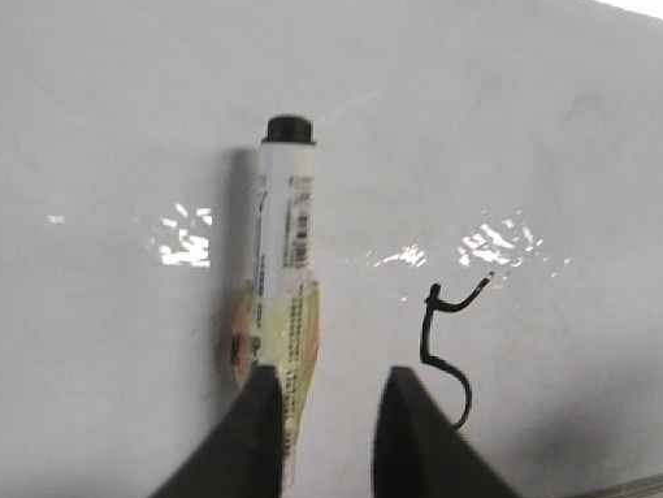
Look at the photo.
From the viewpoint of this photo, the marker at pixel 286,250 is 170 millimeters away.
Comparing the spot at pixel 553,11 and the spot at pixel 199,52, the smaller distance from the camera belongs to the spot at pixel 199,52.
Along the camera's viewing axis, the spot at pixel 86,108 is 161 millimeters out.
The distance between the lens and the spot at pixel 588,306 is 268 millimeters.
